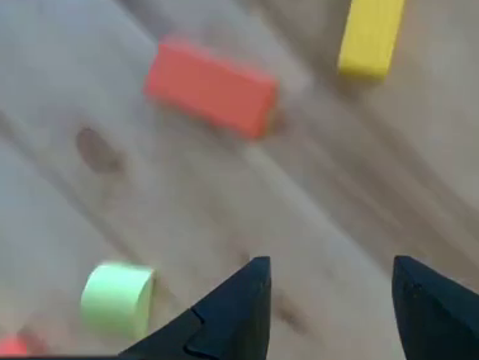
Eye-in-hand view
- If this photo were flipped top-to-bottom, which side of the yellow bar would the green cylinder at 118,295 be on: left or right?
- left
- If a gripper meant to grasp the rightmost of the red block at 212,88 or the yellow bar in the image slipped onto the other one, which did it end up grasping?
- the red block
- Suppose wrapping paper unrolled sideways across the frame reached the green cylinder at 118,295 first and the red block at 212,88 second. Which edge, right or left, did it start at?
- left
